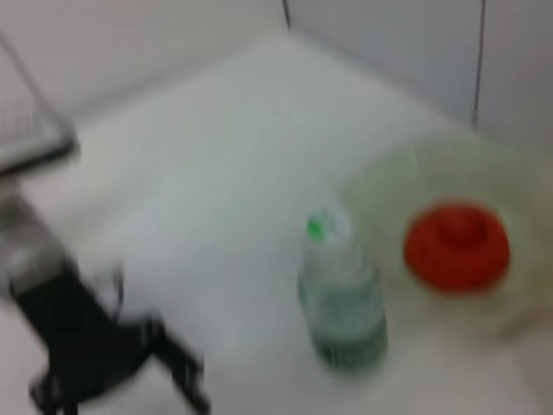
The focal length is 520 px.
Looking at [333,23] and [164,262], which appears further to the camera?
[333,23]

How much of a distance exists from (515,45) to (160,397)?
1.484 feet

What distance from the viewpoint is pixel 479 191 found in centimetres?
52.4

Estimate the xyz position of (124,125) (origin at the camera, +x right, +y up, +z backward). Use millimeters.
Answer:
(-238, 125, -795)

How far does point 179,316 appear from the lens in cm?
51.1

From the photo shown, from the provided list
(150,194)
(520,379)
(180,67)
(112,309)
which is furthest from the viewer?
(180,67)

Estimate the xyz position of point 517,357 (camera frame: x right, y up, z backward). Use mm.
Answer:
(185, -117, -416)

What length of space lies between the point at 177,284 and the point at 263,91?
14.26 inches

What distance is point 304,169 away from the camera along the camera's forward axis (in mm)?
637

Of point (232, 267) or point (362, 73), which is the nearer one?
point (232, 267)

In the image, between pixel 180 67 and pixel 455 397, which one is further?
pixel 180 67

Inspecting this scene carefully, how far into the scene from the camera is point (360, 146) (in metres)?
0.65

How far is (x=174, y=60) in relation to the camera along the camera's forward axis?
0.81 metres

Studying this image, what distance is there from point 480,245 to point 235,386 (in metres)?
0.24

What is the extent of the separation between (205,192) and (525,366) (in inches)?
15.52

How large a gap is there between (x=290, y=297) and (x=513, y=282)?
0.649 feet

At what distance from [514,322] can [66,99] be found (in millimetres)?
647

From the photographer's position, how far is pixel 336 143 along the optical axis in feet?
2.17

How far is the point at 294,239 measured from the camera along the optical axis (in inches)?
21.88

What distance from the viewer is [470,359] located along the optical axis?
422 millimetres

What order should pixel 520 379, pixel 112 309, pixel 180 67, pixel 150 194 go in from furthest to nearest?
pixel 180 67
pixel 150 194
pixel 112 309
pixel 520 379

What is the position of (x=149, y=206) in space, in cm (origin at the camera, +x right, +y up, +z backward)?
(-16.3, 0.3, -64.5)

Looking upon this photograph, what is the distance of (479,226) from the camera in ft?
1.49
